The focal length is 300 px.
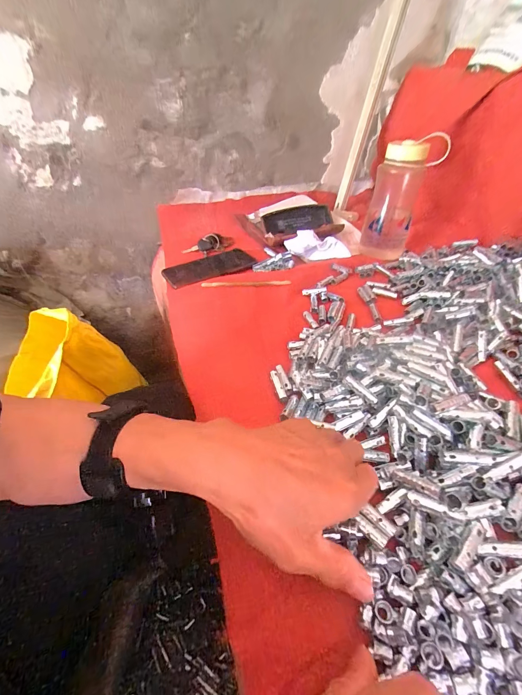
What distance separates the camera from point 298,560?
0.18m

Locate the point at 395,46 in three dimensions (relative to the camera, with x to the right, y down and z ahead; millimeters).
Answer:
(283, -634, 631)

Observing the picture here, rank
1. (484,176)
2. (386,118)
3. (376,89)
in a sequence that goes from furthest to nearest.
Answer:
(386,118), (376,89), (484,176)

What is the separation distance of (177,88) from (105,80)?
14.5cm

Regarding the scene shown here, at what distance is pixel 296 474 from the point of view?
197mm

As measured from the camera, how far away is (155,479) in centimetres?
20.0

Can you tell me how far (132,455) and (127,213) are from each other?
648 mm

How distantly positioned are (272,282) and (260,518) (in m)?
0.38

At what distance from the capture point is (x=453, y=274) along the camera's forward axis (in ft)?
1.60

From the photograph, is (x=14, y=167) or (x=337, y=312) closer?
(x=337, y=312)

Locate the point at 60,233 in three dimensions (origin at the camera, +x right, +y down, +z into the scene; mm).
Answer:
(-437, -248, 652)

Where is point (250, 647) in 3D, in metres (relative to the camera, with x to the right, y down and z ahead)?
(-0.007, 0.197, 0.195)

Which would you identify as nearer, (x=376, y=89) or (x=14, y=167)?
(x=14, y=167)

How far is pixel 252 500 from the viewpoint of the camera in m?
0.18

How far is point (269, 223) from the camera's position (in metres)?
0.68

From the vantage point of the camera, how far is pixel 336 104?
707mm

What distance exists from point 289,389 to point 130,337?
682 millimetres

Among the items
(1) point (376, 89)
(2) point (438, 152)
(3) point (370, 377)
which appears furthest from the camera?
(1) point (376, 89)

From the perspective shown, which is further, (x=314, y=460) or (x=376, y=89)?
(x=376, y=89)

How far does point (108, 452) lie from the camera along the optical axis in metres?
0.21

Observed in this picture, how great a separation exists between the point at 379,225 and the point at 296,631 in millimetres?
587

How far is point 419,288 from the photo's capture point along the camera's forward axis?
48.2cm

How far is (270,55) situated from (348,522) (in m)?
0.81
